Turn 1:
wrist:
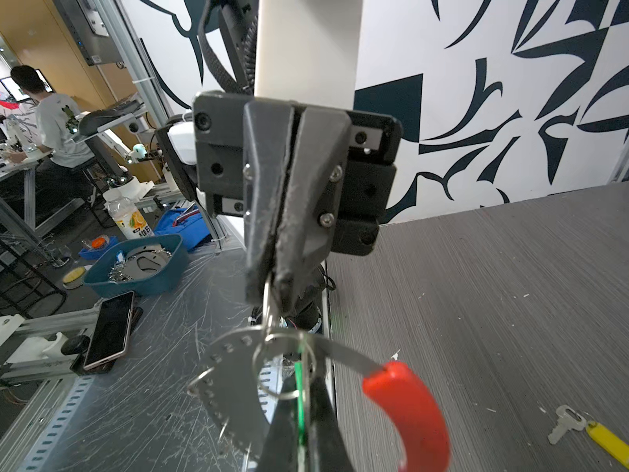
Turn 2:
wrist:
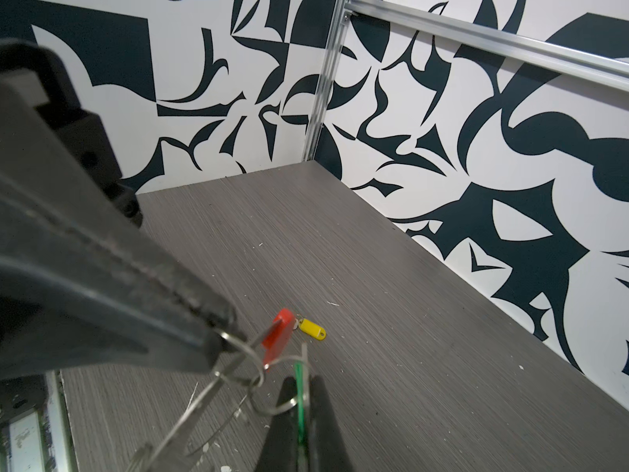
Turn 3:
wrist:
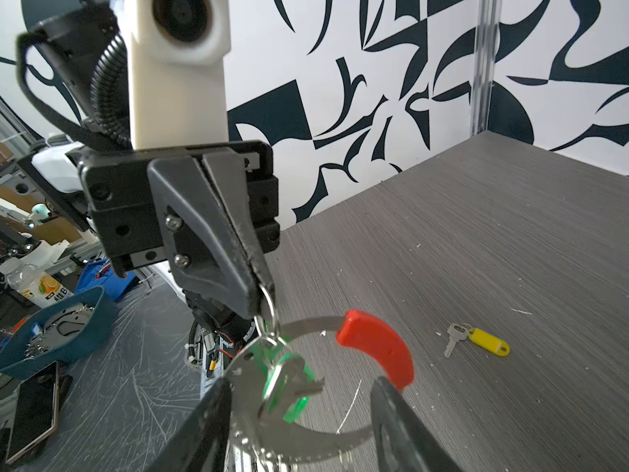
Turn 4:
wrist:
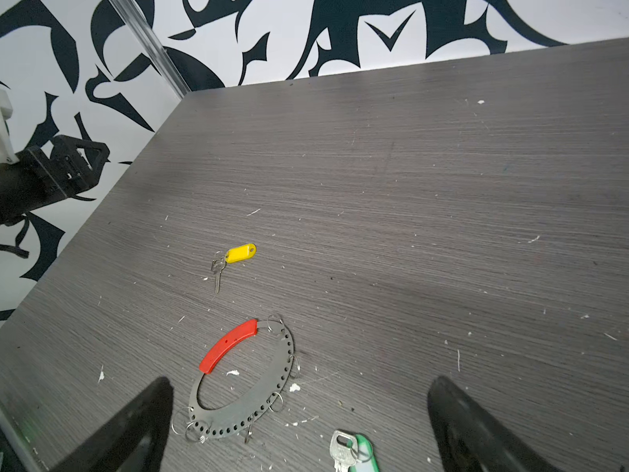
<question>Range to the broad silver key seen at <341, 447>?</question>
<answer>22.7 centimeters</answer>
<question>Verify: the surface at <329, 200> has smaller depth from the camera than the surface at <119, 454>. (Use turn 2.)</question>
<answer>no</answer>
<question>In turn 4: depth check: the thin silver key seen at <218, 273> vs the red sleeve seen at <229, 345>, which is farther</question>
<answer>the thin silver key</answer>
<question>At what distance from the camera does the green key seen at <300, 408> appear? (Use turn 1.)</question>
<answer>7.5 centimeters</answer>
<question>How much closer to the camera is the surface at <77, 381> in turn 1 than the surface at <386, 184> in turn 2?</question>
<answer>27.8 centimeters</answer>
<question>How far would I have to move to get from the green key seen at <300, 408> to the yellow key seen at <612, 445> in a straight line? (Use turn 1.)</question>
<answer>43.7 centimeters</answer>
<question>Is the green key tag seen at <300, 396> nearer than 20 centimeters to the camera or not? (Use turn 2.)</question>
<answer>yes</answer>
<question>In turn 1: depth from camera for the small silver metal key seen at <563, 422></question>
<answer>32.8 centimeters</answer>
